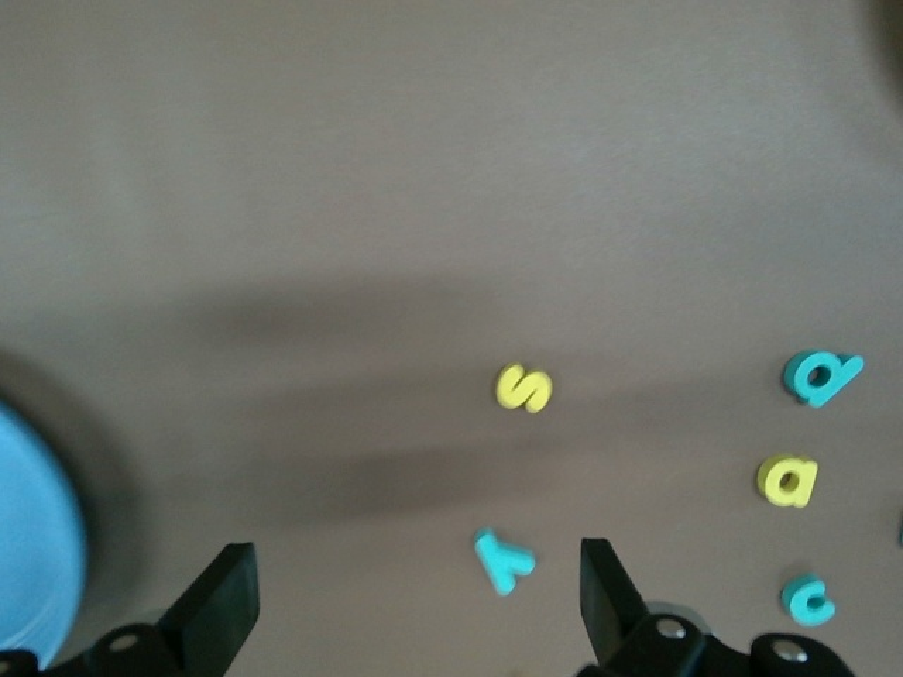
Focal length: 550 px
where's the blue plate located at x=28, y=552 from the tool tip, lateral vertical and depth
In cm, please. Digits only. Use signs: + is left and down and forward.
(20.4, 5.1, 10.3)
